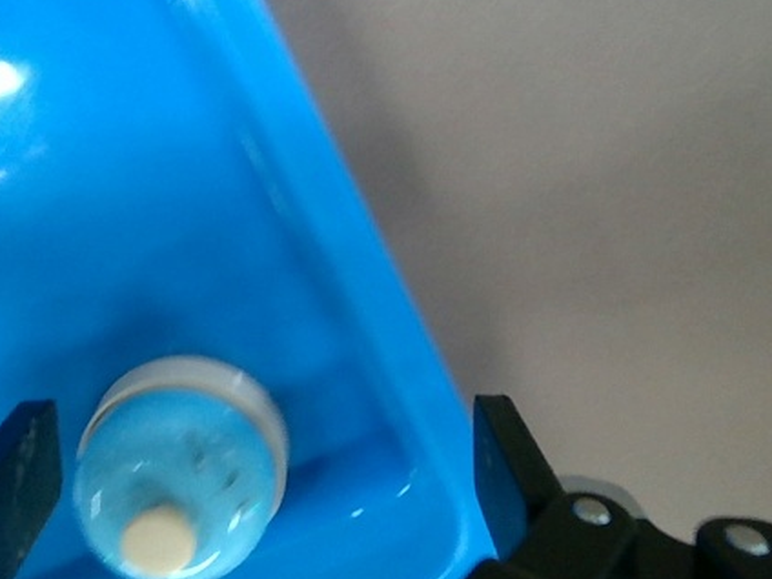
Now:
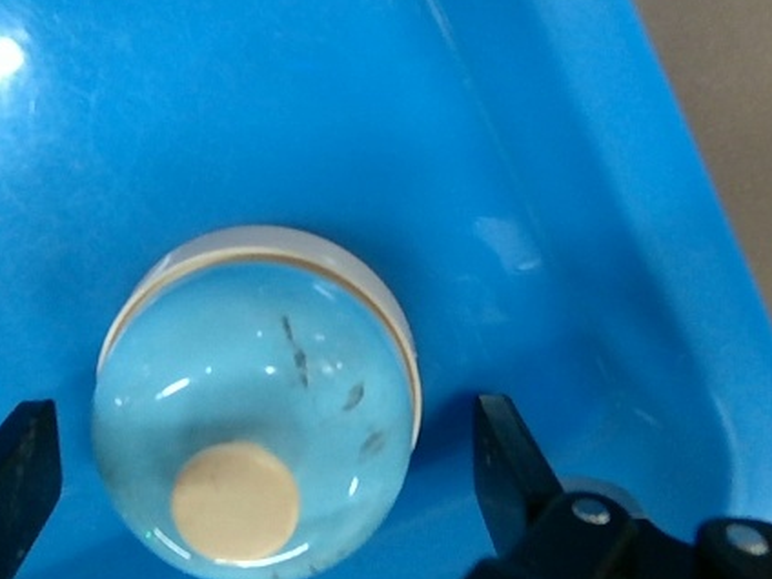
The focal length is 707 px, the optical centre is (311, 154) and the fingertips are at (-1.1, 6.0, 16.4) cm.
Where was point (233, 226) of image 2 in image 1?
[169, 356]
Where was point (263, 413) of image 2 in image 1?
[177, 489]
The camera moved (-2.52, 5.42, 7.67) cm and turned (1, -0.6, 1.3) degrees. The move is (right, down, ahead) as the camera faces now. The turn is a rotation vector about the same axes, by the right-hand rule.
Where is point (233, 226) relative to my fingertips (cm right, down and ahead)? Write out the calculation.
In image 1: (169, 356)
Lens distortion: small
Corrected for the turn = (169, 356) rotated by (-1, 0.6, -1.3) degrees = (181, 372)
Shift in y = 372 - 226 = 146 px
Pixels from centre = 372 - 154 = 218 px
Depth = (focal length * move down - pixels from centre * move ahead) / shift = (707 * 5.42 - 218 * 7.67) / 146 = (3831.94 - 1672.06) / 146 = 2159.88 / 146 = 14.8 cm
Right of the camera = (x - centre x) * depth / focal length = (233 - 311) * 14.8 / 707 = -1.6 cm
Down from the camera = (y - centre y) * depth / focal length = (226 - 154) * 14.8 / 707 = 1.5 cm
Offset = (right, down, depth) - fingertips = (-1.6, 1.5, 14.8) - (-1.1, 6.0, 16.4) = (-0.5, -4.5, -1.6) cm
Would closing now pinch that exact spot? no
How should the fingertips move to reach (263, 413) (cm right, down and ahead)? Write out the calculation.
In image 1: (177, 489)
Lens distortion: small
Corrected for the turn = (177, 489) rotated by (-1, 0.6, -1.3) degrees = (191, 506)
Shift in y = 506 - 413 = 93 px
Pixels from centre = 506 - 154 = 352 px
Depth = (focal length * move down - pixels from centre * move ahead) / shift = (707 * 5.42 - 352 * 7.67) / 93 = (3831.94 - 2699.84) / 93 = 1132.1 / 93 = 12.2 cm
Right of the camera = (x - centre x) * depth / focal length = (263 - 311) * 12.2 / 707 = -0.8 cm
Down from the camera = (y - centre y) * depth / focal length = (413 - 154) * 12.2 / 707 = 4.5 cm
Offset = (right, down, depth) - fingertips = (-0.8, 4.5, 12.2) - (-1.1, 6.0, 16.4) = (0.3, -1.5, -4.2) cm
Would closing now pinch that exact spot? no
